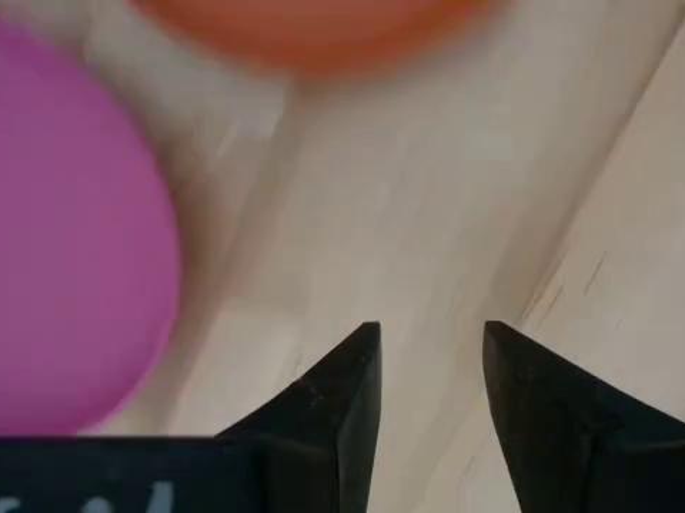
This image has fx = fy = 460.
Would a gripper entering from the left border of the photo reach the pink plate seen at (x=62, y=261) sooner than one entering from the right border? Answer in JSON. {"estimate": "yes"}
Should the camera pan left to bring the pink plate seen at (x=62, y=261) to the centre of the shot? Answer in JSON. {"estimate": "yes"}
